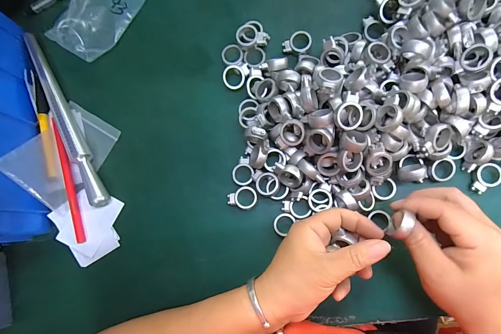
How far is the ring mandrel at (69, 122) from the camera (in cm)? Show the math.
Opposite edges: (25, 33), (103, 206)
True span ≈ 23.0 cm
Span in the image = √((103 - 25)² + (206 - 33)²) = 190 px
Focal length ≈ 270 px
Distance from the camera = focal length × true span / span in the image = 270 × 23.0 / 190 = 32.7 cm
